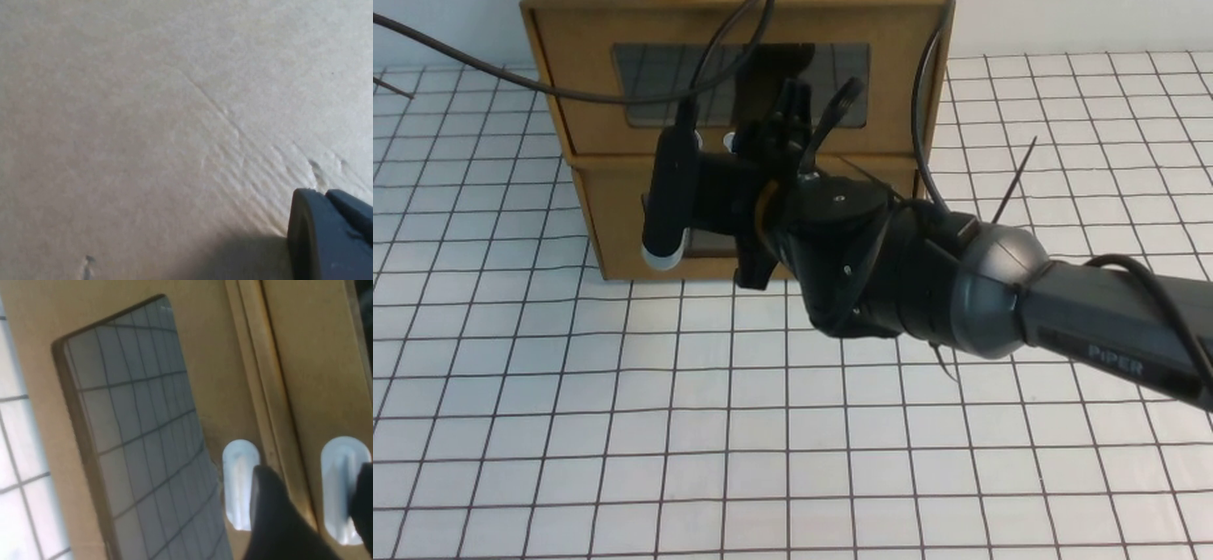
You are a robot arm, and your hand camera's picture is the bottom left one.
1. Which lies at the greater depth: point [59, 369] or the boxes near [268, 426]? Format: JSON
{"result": "point [59, 369]"}
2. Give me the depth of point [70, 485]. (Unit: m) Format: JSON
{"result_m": 0.206}
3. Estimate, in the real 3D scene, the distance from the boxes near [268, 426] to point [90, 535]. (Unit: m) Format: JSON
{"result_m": 0.126}
